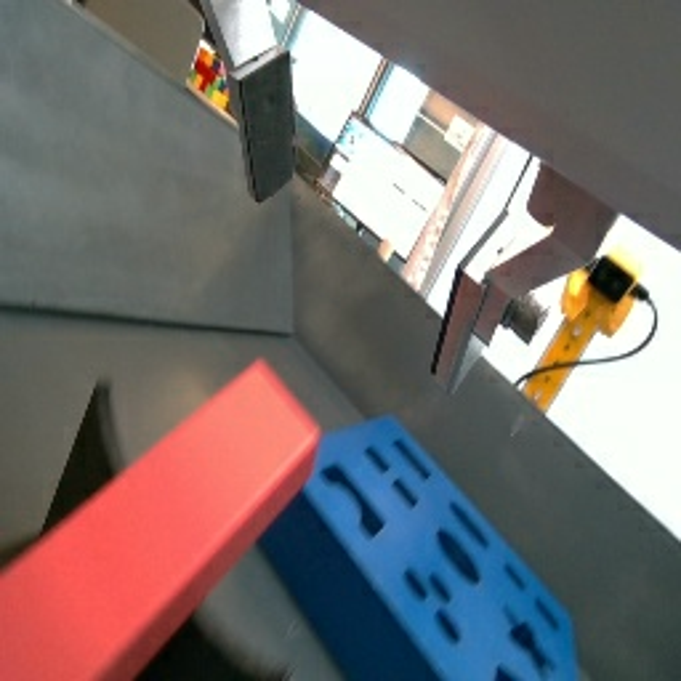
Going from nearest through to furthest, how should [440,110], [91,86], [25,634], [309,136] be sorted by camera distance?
[25,634] → [91,86] → [440,110] → [309,136]

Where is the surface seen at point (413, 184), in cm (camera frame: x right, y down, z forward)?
(43.8, -63.2, 224.7)

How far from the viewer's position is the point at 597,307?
1.726 feet

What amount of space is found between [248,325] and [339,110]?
2.96m

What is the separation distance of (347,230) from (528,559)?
0.41m

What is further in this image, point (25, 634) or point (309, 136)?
point (309, 136)

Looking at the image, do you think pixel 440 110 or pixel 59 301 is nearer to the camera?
pixel 59 301

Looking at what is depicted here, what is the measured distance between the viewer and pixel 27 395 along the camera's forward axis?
0.25 m

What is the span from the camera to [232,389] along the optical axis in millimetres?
177

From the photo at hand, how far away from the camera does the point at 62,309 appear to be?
0.32m

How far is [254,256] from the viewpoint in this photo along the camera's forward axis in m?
0.56

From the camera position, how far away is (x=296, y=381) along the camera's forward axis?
1.711ft

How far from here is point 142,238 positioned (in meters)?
0.40

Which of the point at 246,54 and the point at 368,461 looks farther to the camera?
the point at 368,461

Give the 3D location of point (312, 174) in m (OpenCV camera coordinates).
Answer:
(-0.150, -0.922, 3.069)

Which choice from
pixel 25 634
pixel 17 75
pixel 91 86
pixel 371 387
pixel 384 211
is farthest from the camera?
pixel 384 211

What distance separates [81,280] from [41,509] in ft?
0.56

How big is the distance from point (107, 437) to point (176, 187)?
0.32m

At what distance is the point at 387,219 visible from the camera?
2279 millimetres

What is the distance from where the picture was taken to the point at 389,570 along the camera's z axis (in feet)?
0.87

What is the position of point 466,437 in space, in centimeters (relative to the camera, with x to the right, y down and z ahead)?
(17.1, 9.3, 52.9)

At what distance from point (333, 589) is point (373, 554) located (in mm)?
30

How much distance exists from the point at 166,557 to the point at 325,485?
161 millimetres
